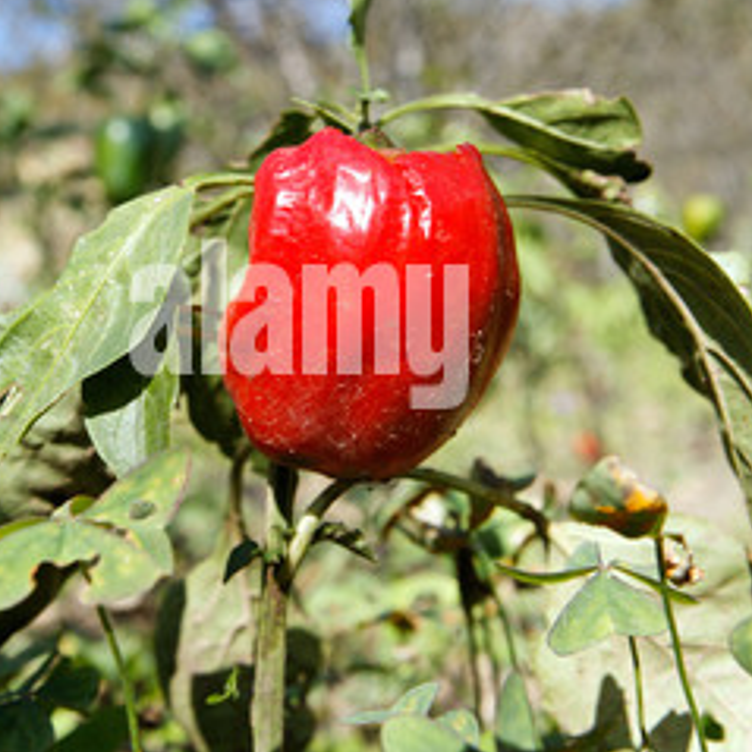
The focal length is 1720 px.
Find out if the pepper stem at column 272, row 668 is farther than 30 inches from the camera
no
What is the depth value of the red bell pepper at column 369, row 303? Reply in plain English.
From the viewpoint of this photo, the red bell pepper at column 369, row 303 is 17.1 inches away.
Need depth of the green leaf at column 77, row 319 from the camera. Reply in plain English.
Measured from the camera, the green leaf at column 77, row 319 is 17.1 inches away.
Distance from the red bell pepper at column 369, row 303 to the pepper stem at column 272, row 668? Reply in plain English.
Between the pepper stem at column 272, row 668 and the red bell pepper at column 369, row 303, the distance is 4.0 inches.
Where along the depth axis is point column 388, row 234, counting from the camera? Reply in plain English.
The camera sees point column 388, row 234 at a depth of 17.1 inches.
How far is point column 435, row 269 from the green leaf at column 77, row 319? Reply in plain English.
In the real scene, point column 435, row 269 and the green leaf at column 77, row 319 are separated by 3.6 inches, point to point.
